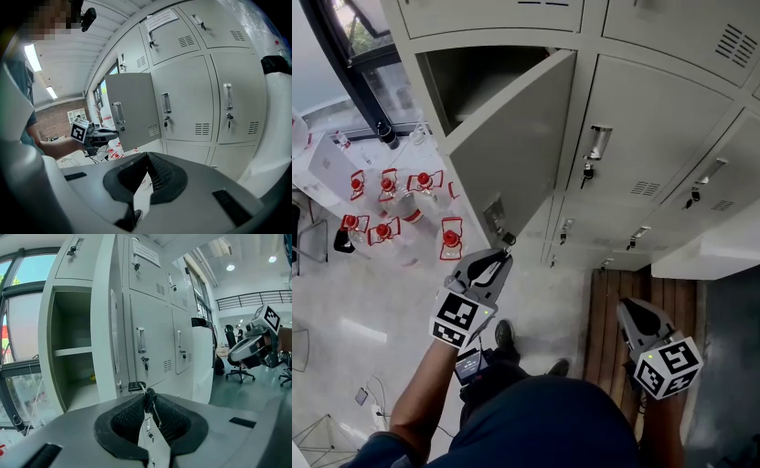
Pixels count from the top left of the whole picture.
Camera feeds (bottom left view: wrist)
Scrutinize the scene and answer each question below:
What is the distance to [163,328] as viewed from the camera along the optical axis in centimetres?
46.5

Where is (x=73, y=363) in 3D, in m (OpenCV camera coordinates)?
(-0.460, 0.081, 0.468)

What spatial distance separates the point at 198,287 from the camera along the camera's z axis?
10.974 ft

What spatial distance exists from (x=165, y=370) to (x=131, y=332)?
284 millimetres

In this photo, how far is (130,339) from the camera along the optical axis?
0.35 m

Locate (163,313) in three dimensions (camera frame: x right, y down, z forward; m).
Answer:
(0.095, -0.214, 0.468)

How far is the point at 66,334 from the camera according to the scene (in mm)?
446

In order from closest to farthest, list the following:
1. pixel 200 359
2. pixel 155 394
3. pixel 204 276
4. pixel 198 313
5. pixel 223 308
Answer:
1. pixel 155 394
2. pixel 200 359
3. pixel 198 313
4. pixel 204 276
5. pixel 223 308

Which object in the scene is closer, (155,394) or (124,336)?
(155,394)

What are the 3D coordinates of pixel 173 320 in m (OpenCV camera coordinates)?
(0.179, -0.199, 0.532)

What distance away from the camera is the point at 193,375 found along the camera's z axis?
75.3 centimetres

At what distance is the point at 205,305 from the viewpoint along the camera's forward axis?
3.48m

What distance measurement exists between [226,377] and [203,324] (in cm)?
178.2

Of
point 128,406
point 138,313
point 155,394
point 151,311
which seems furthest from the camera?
point 151,311

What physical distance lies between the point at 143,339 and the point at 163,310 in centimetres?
23.4

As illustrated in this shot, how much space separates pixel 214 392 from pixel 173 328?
1522 millimetres

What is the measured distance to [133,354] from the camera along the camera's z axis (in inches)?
14.12

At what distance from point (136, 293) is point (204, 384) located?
3.233 ft

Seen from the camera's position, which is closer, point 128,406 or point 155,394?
point 128,406

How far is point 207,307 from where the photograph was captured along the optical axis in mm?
3727

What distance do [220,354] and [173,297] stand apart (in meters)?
4.42

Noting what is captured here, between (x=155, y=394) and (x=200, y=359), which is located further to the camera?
(x=200, y=359)

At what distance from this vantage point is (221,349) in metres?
3.48
